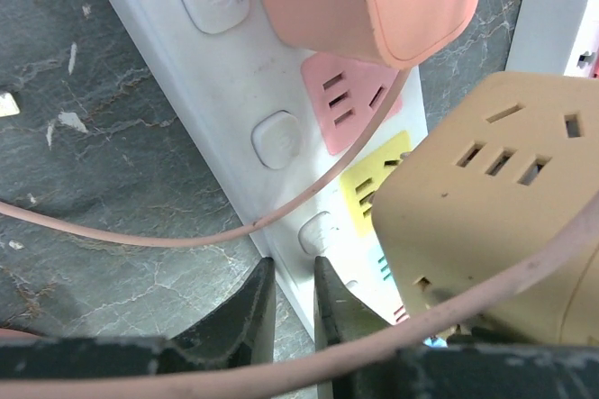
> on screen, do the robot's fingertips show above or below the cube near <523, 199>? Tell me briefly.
The robot's fingertips appear below the cube near <523, 199> in the picture.
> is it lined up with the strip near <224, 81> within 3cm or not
No.
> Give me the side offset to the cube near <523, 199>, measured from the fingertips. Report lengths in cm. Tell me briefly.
4.1cm right to line up with the cube near <523, 199>.
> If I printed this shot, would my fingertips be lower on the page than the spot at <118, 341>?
No.
